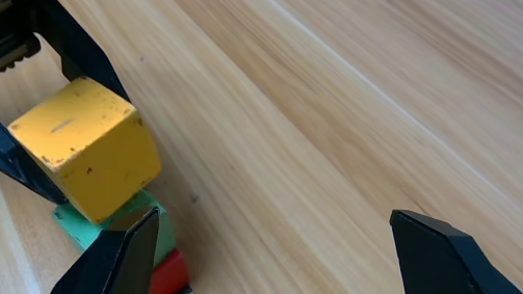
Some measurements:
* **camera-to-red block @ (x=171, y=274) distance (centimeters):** 24
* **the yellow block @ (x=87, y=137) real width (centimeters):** 4
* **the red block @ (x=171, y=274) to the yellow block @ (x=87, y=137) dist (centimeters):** 10
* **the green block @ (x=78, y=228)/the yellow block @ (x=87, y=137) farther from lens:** green block
